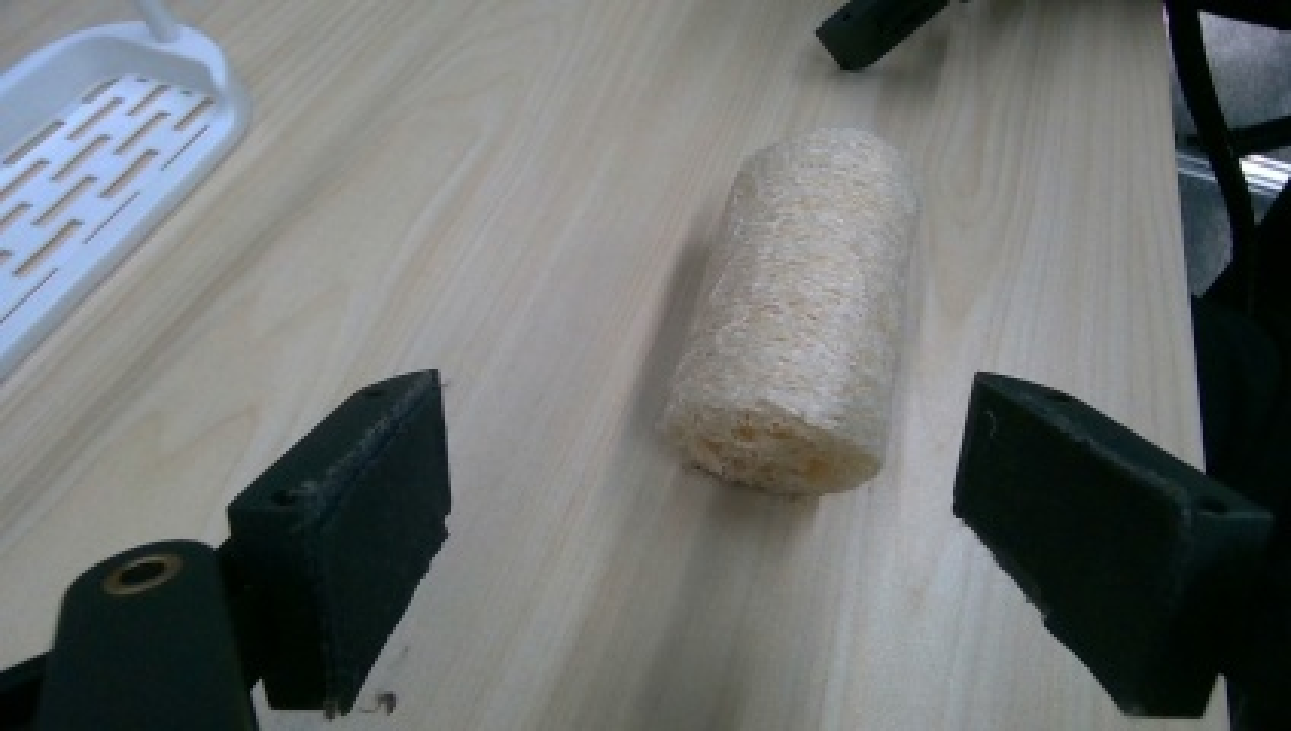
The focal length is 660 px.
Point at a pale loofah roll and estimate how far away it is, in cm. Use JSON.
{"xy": [777, 409], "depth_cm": 12.4}
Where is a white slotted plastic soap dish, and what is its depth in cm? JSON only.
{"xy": [123, 98], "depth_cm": 21.9}
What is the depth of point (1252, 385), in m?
0.291
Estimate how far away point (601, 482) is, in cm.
16.3
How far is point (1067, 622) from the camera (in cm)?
7.6
